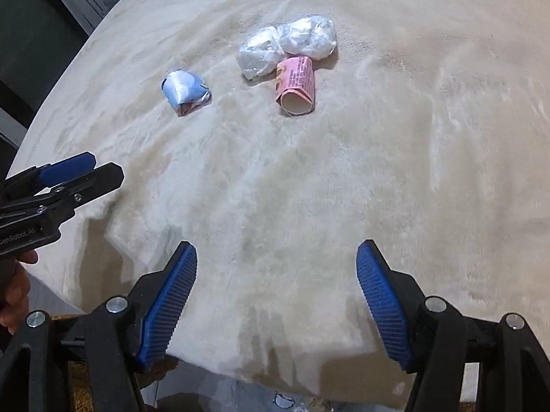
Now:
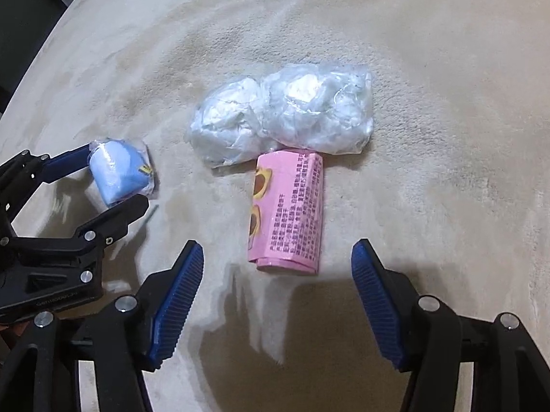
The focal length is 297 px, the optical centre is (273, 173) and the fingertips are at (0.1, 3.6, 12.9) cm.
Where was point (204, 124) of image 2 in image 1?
[248, 47]
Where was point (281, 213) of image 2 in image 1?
[292, 74]
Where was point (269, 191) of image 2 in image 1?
[285, 71]
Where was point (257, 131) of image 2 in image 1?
[276, 51]
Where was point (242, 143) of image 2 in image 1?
[268, 56]
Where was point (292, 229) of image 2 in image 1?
[299, 80]
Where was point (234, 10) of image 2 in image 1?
[256, 4]
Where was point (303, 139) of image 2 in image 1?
[300, 48]
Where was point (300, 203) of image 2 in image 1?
[302, 71]
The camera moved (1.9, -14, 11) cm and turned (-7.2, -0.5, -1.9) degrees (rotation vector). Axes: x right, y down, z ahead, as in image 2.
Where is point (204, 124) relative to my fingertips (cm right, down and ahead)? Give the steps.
In image 1: (248, 47)
Lens distortion: too large to triangulate
Depth ≈ 16.2 cm
Right of the camera ≈ -3.9 cm
Down from the camera ≈ -2.8 cm
From the fingertips = (right, down, depth) − fingertips = (-3.9, -2.8, 16.2) − (0.1, 3.6, 12.9) = (-4.0, -6.4, 3.3) cm
Would closing now pinch that exact spot? no
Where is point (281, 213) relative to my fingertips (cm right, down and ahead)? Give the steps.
In image 1: (292, 74)
Lens distortion: small
Corrected for the turn = (292, 74) rotated by (7.2, 0.5, 1.9) degrees = (300, 31)
Shift in y = 31 − 213 = -182 px
Pixels from centre = 31 − 173 = -142 px
Depth = (focal length × move down − pixels from centre × move ahead) / shift = (297 × (-14) − (-142) × 11) / (-182) = (-4158 − (-1562)) / (-182) = -2596 / (-182) = 14.3 cm
Right of the camera = (x − centre x) × depth / focal length = (281 − 273) × 14.3 / 297 = 0.4 cm
Down from the camera = (y − centre y) × depth / focal length = (213 − 173) × 14.3 / 297 = 1.9 cm
From the fingertips = (right, down, depth) − fingertips = (0.4, 1.9, 14.3) − (0.1, 3.6, 12.9) = (0.3, -1.7, 1.4) cm
Would closing now pinch that exact spot? no
